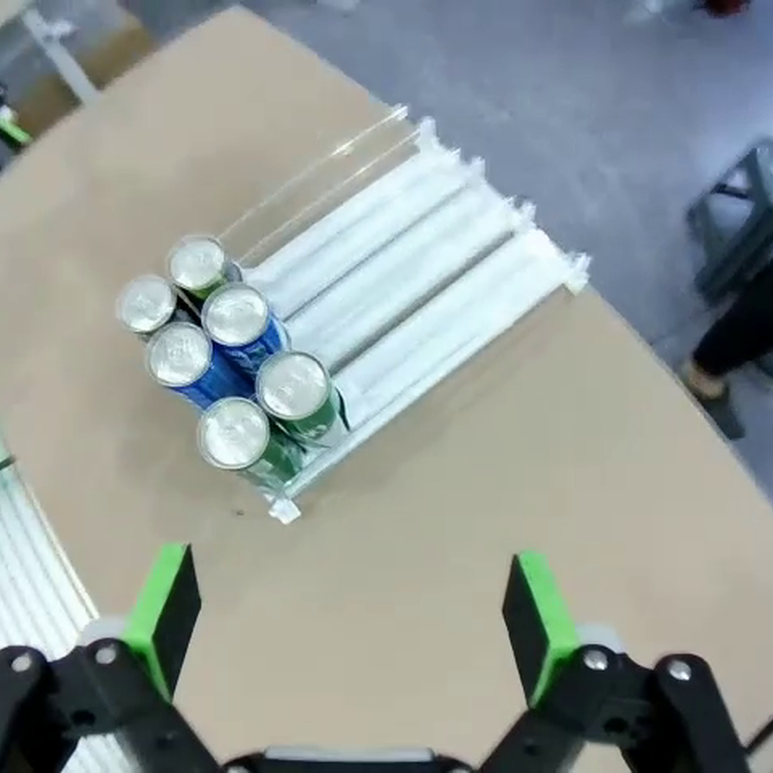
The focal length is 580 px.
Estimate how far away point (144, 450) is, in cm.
56.7
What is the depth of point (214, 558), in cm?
52.8
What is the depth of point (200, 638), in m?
0.51
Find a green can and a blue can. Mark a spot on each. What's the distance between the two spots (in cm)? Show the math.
Green can: at (298, 393), depth ≈ 40.9 cm
Blue can: at (243, 329), depth ≈ 42.6 cm
Difference across the image ≈ 6.4 cm
Depth difference = 42.6 - 40.9 = 1.7 cm
Total distance = √(difference across the image² + depth difference²) = √(6.4² + 1.7²) = 6.6 cm
